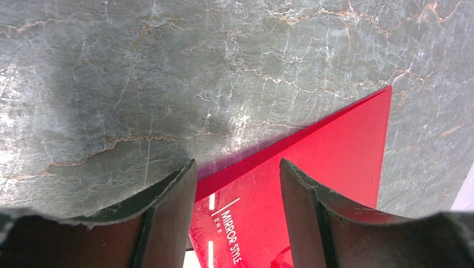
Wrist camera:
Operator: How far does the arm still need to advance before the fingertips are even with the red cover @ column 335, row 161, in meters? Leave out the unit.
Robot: 0.047
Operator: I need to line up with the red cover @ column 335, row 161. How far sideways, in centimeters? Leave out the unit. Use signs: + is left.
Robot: -9.3
